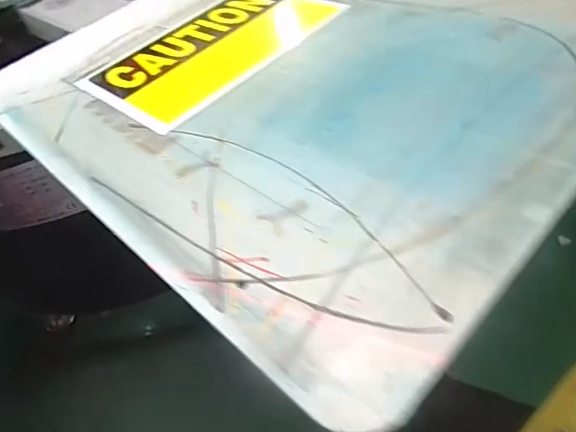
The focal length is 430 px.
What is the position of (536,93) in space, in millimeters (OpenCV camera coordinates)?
(242, -119, 431)

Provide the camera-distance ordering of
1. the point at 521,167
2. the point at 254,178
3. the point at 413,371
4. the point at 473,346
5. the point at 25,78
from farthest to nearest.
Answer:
the point at 473,346, the point at 25,78, the point at 254,178, the point at 521,167, the point at 413,371

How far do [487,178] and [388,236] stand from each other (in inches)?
4.05

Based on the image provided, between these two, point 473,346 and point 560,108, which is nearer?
point 560,108

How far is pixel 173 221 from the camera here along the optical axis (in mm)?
407

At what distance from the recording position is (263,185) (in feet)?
1.367

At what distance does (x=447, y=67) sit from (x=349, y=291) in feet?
0.998

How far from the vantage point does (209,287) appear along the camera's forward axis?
1.139ft

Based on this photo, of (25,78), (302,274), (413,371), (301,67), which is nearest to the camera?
(413,371)

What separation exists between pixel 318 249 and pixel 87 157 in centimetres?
32.5

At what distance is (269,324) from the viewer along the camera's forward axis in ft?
1.027

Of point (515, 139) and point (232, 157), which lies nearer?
point (515, 139)

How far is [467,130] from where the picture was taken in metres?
0.415

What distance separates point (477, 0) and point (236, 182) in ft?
1.337

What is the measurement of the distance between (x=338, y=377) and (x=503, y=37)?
0.440 metres

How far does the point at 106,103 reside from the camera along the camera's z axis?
1.924ft

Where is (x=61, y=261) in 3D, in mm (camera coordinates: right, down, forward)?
(-749, 151, 1394)

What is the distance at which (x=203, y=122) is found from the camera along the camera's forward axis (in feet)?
1.687

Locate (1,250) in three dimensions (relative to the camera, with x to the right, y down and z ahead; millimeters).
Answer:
(-865, 104, 1269)

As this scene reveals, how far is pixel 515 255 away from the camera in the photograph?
0.312 meters

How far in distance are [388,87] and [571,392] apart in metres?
0.340

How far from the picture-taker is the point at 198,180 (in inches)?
17.30

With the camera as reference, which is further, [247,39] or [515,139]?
[247,39]
